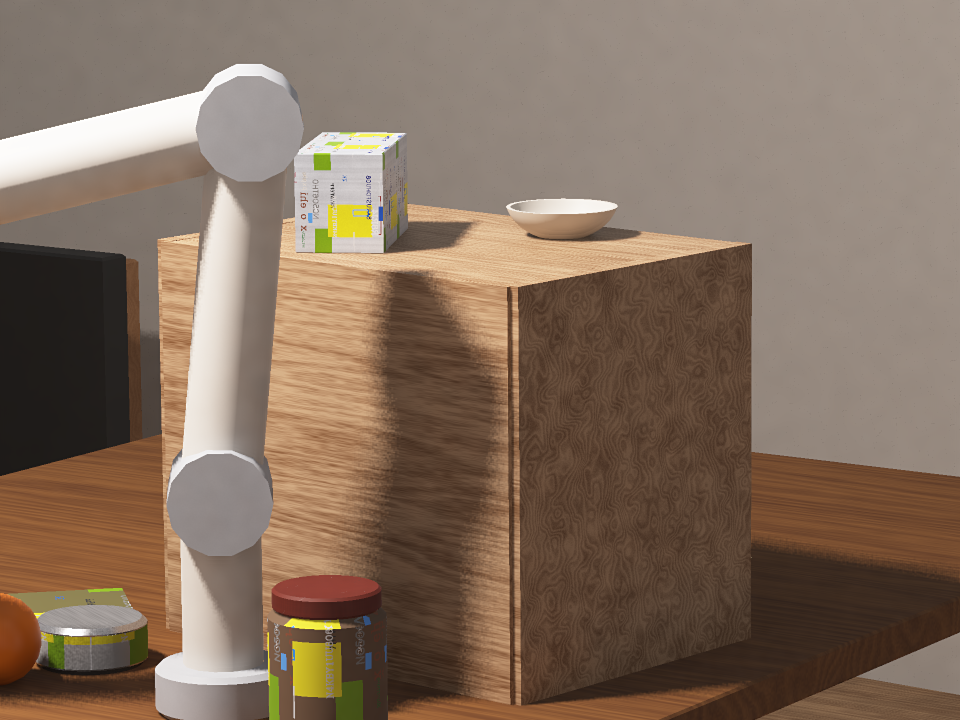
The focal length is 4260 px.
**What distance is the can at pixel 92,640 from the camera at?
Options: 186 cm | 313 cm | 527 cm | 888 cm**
313 cm

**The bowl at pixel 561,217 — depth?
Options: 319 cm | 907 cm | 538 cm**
319 cm

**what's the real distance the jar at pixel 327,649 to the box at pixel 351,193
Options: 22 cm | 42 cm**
42 cm

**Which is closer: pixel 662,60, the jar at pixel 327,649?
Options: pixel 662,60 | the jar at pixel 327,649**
the jar at pixel 327,649

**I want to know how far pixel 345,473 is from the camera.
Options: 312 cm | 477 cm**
312 cm

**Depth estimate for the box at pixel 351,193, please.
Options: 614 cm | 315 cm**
315 cm

